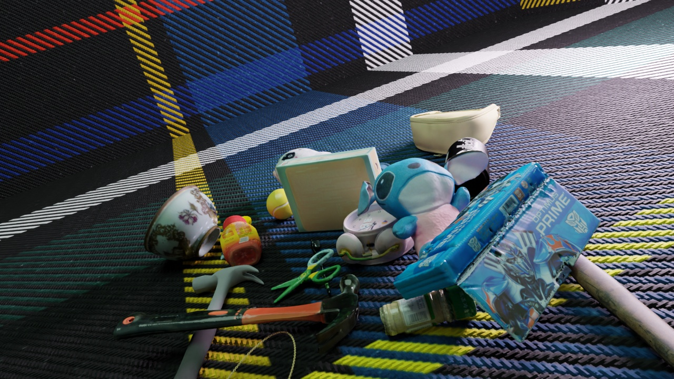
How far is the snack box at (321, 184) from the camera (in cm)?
88.4
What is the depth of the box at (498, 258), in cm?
57.8
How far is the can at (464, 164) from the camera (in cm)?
89.0
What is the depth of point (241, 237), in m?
0.886
